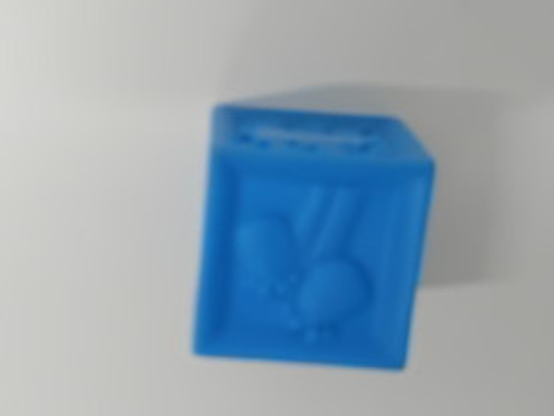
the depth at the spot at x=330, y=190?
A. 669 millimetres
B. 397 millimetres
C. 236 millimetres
C
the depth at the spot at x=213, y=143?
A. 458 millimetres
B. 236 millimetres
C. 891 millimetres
B
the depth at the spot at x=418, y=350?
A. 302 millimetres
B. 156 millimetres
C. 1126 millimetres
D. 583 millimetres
A
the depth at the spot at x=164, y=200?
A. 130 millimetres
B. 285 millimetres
B
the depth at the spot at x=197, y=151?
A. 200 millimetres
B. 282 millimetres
B
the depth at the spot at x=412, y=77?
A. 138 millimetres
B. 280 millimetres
B
